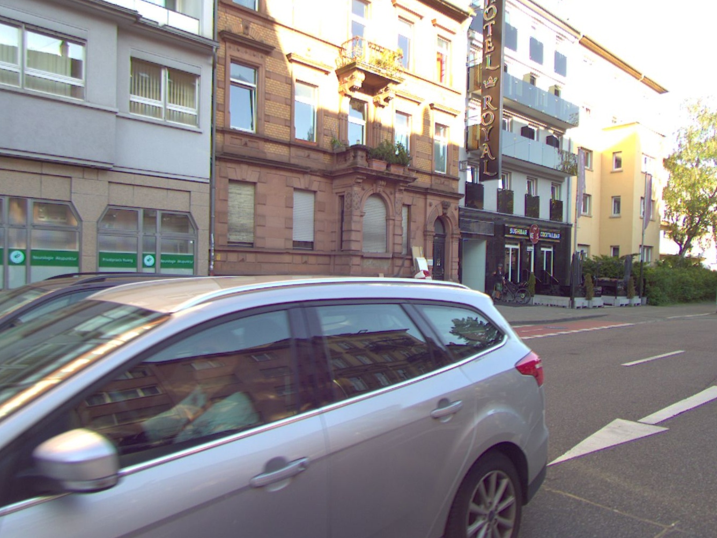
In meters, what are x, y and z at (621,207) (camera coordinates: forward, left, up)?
(39.68, -18.70, 4.25)

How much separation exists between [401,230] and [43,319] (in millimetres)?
19190

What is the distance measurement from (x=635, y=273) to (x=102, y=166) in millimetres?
28076

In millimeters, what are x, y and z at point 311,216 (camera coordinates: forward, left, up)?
(19562, 1777, 1868)

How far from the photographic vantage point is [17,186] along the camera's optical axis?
1276 cm

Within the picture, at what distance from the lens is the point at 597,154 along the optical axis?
3520cm

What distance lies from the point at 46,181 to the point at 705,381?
14510 mm

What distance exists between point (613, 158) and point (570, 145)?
4.75 metres

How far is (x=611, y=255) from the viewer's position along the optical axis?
106 feet

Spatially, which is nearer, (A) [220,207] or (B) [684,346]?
(B) [684,346]

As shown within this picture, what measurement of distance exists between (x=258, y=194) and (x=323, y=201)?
2.83 meters

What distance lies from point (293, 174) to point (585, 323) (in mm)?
10865

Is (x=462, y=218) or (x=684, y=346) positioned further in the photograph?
(x=462, y=218)

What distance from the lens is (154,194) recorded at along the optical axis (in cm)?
1522

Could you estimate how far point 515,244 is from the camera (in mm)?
29027

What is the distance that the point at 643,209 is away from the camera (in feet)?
116

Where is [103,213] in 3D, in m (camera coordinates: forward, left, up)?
(14.71, 7.30, 1.52)

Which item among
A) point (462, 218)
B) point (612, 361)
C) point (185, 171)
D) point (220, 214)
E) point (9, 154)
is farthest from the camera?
point (462, 218)

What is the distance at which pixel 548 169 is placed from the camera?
3073 centimetres

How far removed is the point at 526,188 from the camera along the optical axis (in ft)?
96.9

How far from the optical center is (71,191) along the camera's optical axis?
13.6 m

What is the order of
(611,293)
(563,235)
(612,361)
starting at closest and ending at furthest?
(612,361) < (611,293) < (563,235)
